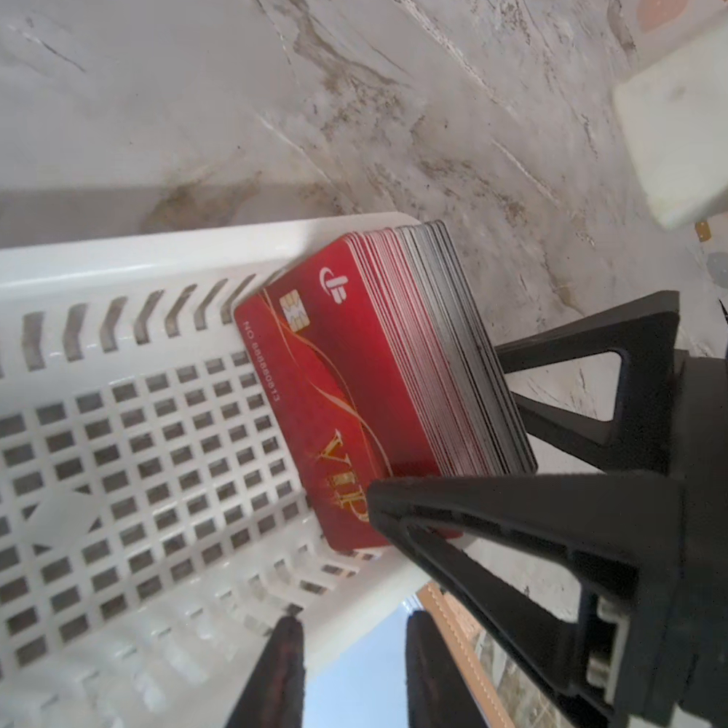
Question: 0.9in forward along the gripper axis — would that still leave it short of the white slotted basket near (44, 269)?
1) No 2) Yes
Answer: 2

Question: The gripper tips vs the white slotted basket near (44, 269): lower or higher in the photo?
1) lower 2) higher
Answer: 1

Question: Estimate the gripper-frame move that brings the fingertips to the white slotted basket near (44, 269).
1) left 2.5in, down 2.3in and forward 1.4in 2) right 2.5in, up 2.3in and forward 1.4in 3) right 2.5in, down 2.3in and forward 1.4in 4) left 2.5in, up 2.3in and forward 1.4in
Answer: 4

